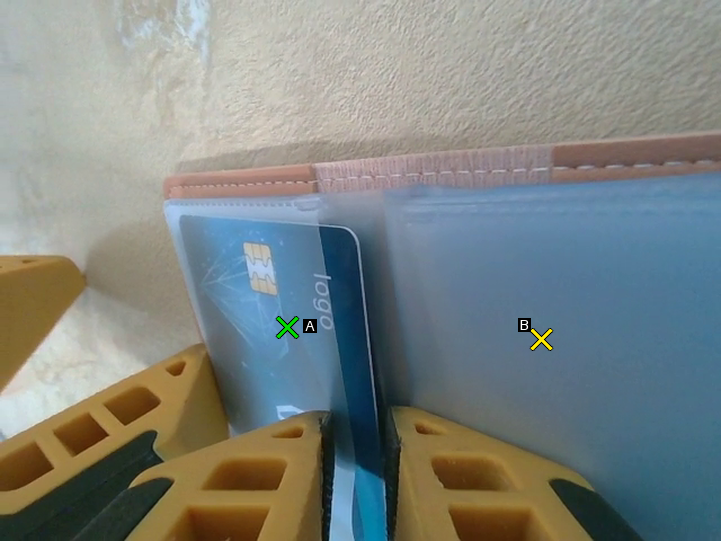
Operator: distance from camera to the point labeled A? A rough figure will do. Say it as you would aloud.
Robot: Four inches
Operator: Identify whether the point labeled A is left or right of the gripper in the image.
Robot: Left
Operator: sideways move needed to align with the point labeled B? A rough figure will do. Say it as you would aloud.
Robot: One inch to the right
